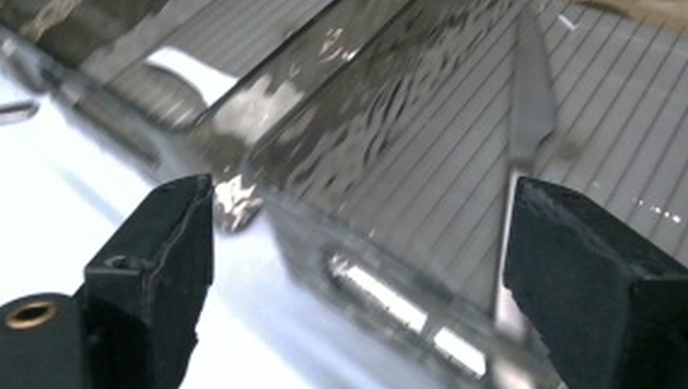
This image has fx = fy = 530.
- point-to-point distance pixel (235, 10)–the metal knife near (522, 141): 20.8 centimeters
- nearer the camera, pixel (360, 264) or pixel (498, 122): pixel (360, 264)
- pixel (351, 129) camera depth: 23.0 centimeters
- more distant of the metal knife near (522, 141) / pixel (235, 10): pixel (235, 10)
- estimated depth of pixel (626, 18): 30.7 centimeters
